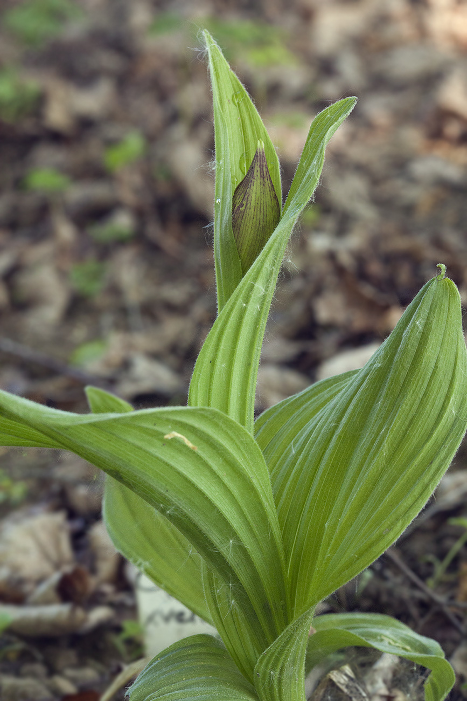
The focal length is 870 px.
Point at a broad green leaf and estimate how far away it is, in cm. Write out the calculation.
Location: (250, 317)
Edges: (214, 406), (348, 98)
Span in the image = sqrt((348 - 214)^2 + (406 - 98)^2) = 336 px
Physical span: about 7.5 cm
Depth = focal length * physical span / span in the image = 870 * 7.5 / 336 = 19.4 cm
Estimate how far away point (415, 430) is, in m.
0.19
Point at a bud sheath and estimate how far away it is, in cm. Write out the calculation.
Location: (254, 210)
Edges: (244, 273), (261, 141)
Span in the image = sqrt((261 - 244)^2 + (273 - 141)^2) = 133 px
Physical span: about 3.0 cm
Depth = focal length * physical span / span in the image = 870 * 3.0 / 133 = 19.6 cm
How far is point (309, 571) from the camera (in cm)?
19.7
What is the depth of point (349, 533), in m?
0.19
